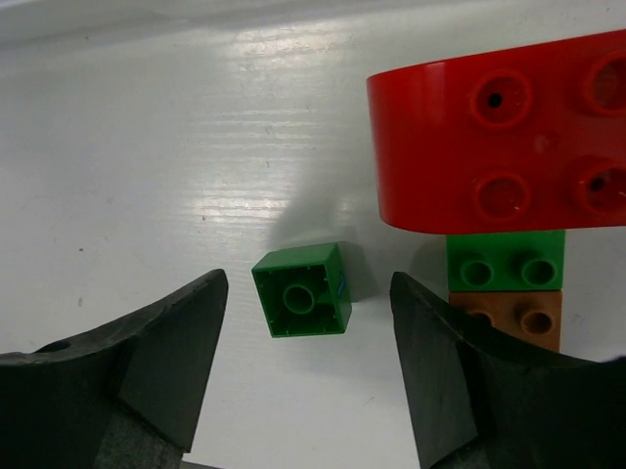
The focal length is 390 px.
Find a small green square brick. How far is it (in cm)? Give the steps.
Position in the image: (300, 280)
Edge pixels: (296, 247), (307, 334)
Span in pixels = √((307 − 296)² + (334 − 247)²) = 88 px
Physical span ≈ 3.6 cm
Depth = focal length × physical span ÷ span in pixels = 390 × 3.6 ÷ 88 = 16.0 cm
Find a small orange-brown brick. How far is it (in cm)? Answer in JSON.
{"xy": [526, 315], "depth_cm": 10.9}
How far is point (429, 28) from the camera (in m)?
0.13
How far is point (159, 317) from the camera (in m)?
0.10
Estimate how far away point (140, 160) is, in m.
0.17
